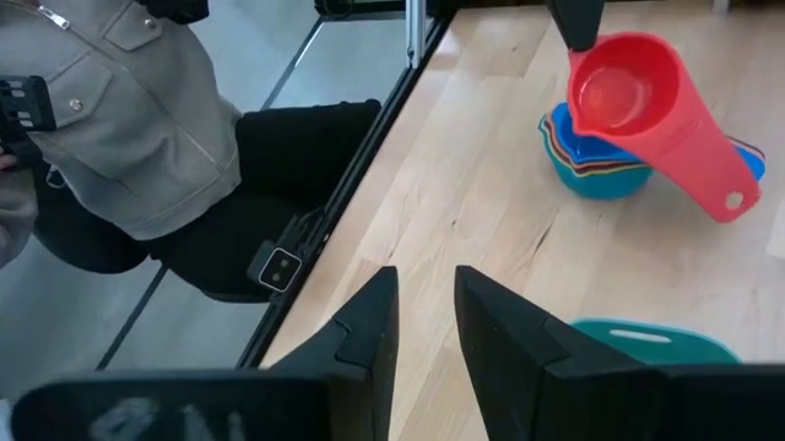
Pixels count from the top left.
When listing objects in order starting from the image's right edge, does the red measuring cup @ (633, 97) come after or before the gripper?

before

To slide the red measuring cup @ (633, 97) toward the centre of the photo, which side of it should I push, left or right?

right

